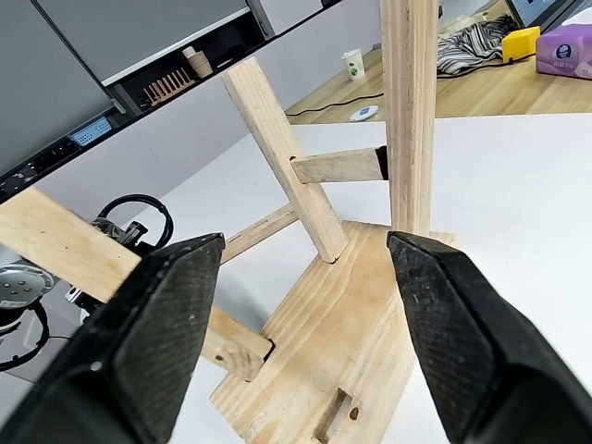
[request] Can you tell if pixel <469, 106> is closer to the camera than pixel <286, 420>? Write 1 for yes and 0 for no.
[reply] 0
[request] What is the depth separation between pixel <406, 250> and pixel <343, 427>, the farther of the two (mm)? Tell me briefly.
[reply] Pixel <343, 427> sits 99 mm further back.
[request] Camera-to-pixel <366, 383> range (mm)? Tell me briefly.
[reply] Its depth is about 199 mm.
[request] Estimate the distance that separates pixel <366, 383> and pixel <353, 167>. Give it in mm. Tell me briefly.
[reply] About 151 mm.
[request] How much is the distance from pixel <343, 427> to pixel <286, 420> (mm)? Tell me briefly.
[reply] My estimate is 41 mm.
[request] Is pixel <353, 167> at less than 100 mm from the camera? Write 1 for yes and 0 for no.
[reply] 0
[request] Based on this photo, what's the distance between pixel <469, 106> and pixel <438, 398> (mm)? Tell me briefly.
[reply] roughly 538 mm
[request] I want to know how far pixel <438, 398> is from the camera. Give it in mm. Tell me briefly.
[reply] Roughly 69 mm.
